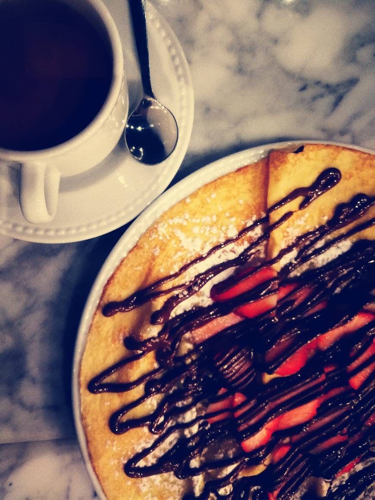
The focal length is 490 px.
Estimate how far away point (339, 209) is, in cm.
33.6
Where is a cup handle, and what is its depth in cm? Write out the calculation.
Location: (38, 191)
Endpoints: (37, 162), (39, 223)
Size in pixels = √((39 − 37)² + (223 − 162)²) = 61 px
Actual size ≈ 3.0 cm
Depth = focal length × actual size / size in pixels = 490 × 3.0 / 61 = 24.1 cm
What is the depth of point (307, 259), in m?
0.341
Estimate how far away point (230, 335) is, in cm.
34.1
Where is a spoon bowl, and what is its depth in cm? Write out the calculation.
Location: (151, 132)
Endpoints: (150, 97), (151, 164)
Size in pixels = √((151 − 150)² + (164 − 97)²) = 67 px
Actual size ≈ 4.1 cm
Depth = focal length × actual size / size in pixels = 490 × 4.1 / 67 = 30.0 cm
